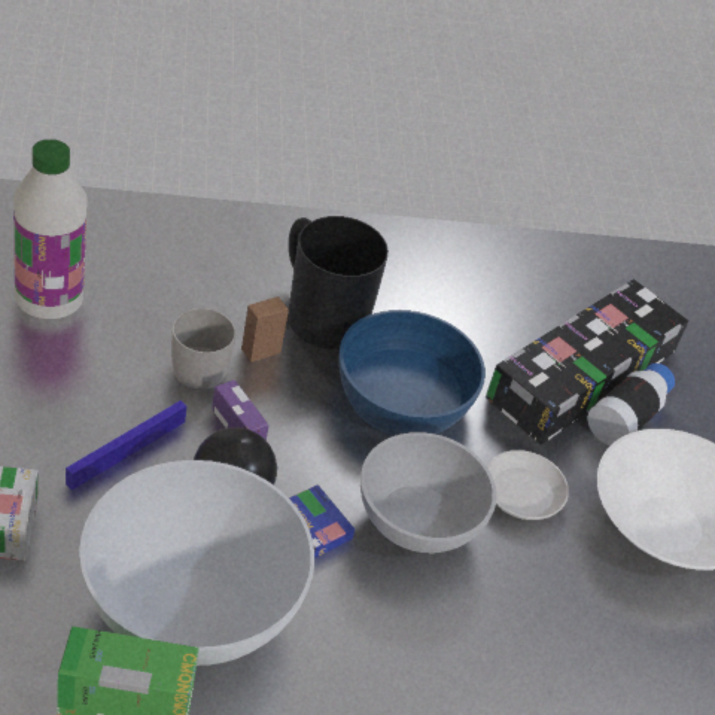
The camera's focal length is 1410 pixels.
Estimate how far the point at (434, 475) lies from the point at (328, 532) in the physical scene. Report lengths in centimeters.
roughly 11.0 cm

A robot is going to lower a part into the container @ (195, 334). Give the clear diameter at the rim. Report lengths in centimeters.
roughly 5.1 cm

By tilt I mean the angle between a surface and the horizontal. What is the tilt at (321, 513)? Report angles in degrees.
roughly 0 deg

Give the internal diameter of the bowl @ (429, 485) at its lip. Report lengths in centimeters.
roughly 10.3 cm

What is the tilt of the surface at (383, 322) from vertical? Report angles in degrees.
roughly 11 deg

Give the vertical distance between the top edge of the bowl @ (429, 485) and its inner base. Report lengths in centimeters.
roughly 4.0 cm

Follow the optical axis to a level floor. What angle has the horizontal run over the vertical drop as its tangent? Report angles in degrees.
roughly 45 deg

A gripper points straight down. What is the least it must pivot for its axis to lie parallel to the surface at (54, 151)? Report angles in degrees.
roughly 90 deg

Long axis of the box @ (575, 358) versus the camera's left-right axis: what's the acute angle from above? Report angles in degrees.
roughly 43 deg

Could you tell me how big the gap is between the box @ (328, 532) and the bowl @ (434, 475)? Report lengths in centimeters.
roughly 1.5 cm

